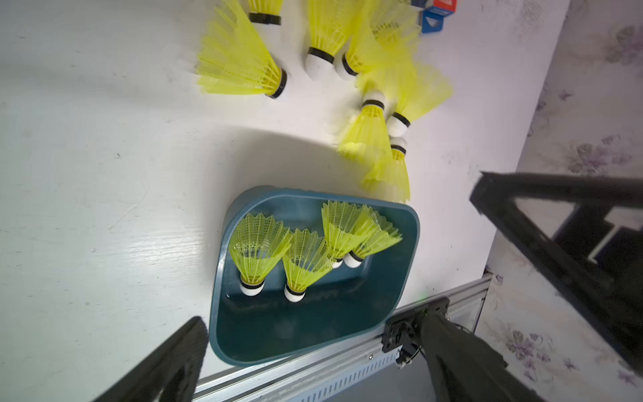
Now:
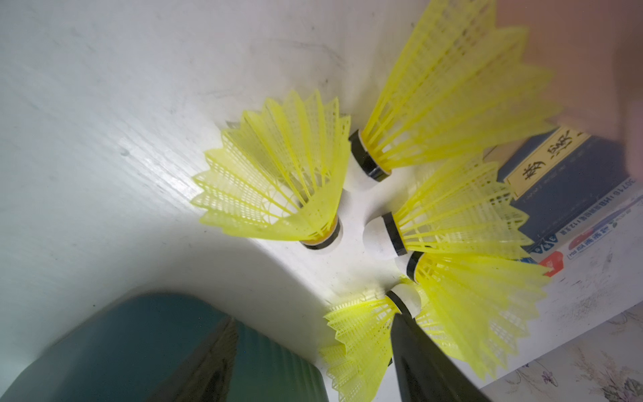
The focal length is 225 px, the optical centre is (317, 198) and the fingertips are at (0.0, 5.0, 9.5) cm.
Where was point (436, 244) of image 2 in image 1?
[340, 34]
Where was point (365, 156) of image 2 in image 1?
[261, 16]
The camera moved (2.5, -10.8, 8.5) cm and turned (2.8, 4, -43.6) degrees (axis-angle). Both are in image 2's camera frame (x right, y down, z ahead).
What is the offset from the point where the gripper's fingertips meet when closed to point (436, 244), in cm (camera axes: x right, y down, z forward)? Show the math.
Same point in image 1: (340, 34)
Lens distortion: small, but non-square pixels can throw off triangulation
Depth by eye: about 12.7 cm
Right of the camera: about 6.7 cm
Down from the camera: about 2.4 cm
From the fingertips = (right, down, depth) - fingertips = (6.7, 2.4, 12.7) - (0.0, 5.0, 9.5) = (6.7, -2.6, 3.2) cm
Would closing now pinch that exact spot? no
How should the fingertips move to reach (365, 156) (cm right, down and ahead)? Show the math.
Same point in image 1: (261, 16)
Lens distortion: small, but non-square pixels can throw off triangulation
Depth by eye: about 9.9 cm
Right of the camera = (x - centre x) * depth / focal length = (365 - 317) * 9.9 / 225 = 2.1 cm
Down from the camera = (y - centre y) * depth / focal length = (156 - 198) * 9.9 / 225 = -1.8 cm
From the fingertips = (right, down, depth) - fingertips = (2.1, -1.8, 9.9) - (0.0, 5.0, 9.5) = (2.1, -6.8, 0.4) cm
Would closing now pinch that exact spot? no
